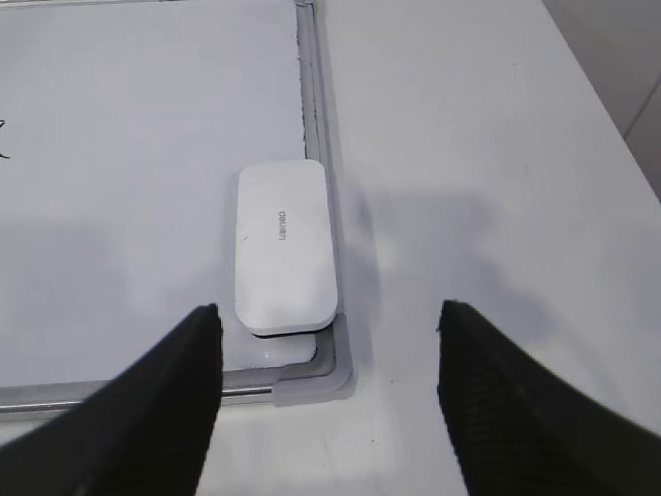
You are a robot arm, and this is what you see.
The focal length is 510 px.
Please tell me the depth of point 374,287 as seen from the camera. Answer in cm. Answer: 34.4 cm.
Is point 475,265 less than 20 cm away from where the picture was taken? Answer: No.
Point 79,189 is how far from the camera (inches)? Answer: 15.3 in.
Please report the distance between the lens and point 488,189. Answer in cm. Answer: 39.8 cm.
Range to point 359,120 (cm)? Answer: 44.5 cm.
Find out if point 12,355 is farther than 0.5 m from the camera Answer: No.
